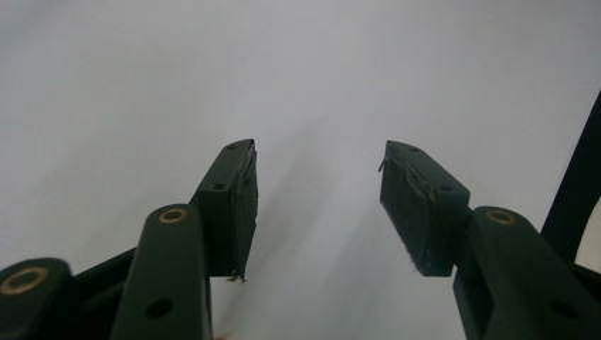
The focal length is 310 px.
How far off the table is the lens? 14.6 centimetres
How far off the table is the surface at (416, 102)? 0.0 centimetres
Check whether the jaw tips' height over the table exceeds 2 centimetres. Yes
